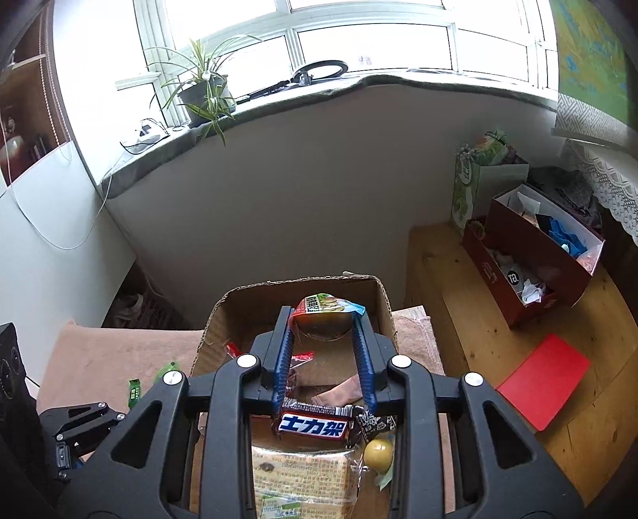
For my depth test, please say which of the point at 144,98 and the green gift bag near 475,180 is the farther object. The point at 144,98
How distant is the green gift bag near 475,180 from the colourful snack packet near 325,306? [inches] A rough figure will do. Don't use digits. Twenty-three inches
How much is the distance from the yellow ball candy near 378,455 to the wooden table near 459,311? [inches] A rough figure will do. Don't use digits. Eighteen inches
